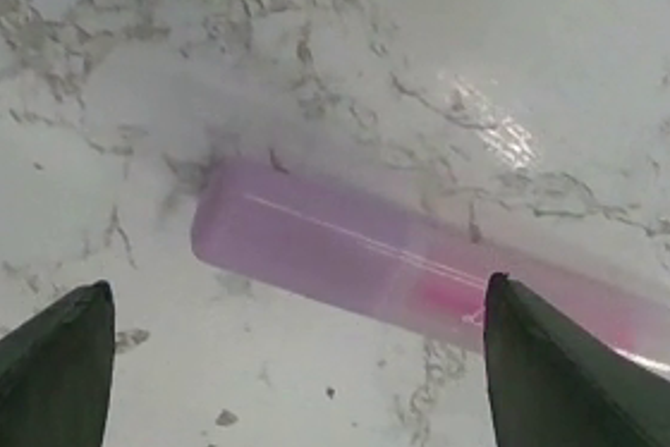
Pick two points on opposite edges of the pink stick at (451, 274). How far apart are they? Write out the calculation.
Real size ~ 2.4 cm
Edge pixels: (431, 336), (466, 232)
Size in pixels = sqrt((466 - 431)**2 + (336 - 232)**2) = 110 px
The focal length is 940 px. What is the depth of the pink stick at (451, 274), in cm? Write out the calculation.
Depth = focal length * real size / size in pixels = 940 * 2.4 / 110 = 20.5 cm
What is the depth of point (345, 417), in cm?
23.4
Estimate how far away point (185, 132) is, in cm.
19.6
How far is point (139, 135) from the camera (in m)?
0.197
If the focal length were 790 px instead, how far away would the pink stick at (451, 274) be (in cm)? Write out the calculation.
Depth = focal length * real size / size in pixels = 790 * 2.4 / 110 = 17.2 cm
